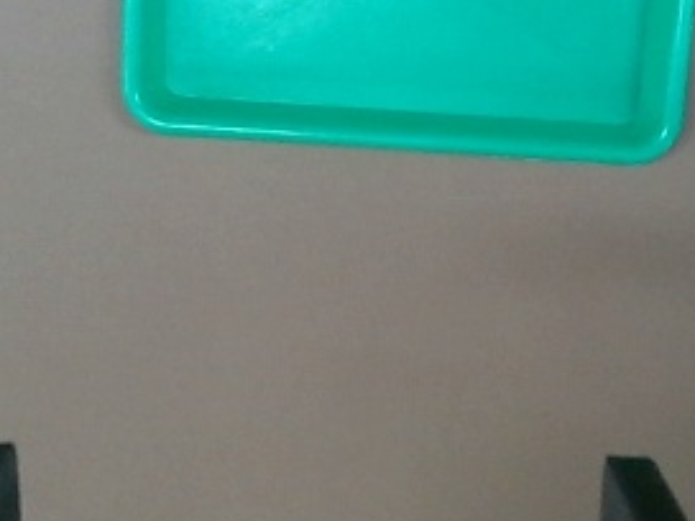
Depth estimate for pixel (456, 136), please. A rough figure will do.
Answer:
I'd say 596 mm.
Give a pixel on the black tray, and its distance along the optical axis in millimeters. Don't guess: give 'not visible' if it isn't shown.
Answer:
not visible
